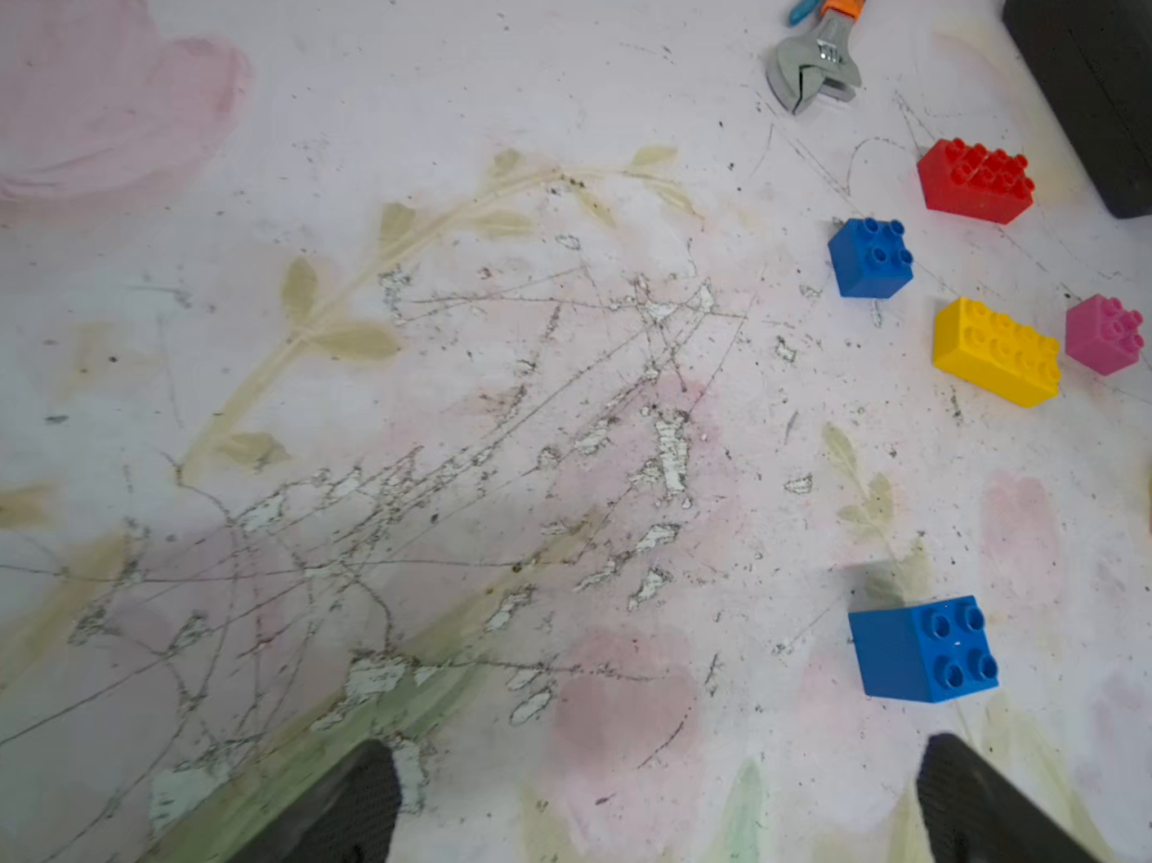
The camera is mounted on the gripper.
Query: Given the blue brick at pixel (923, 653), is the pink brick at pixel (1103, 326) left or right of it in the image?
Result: right
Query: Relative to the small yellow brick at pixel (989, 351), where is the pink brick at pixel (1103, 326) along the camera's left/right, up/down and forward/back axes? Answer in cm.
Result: 8.6 to the right, then 1.9 up, then 3.3 forward
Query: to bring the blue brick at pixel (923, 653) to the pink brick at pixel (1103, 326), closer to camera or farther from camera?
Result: farther
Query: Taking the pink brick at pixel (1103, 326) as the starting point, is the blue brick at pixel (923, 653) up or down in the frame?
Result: down
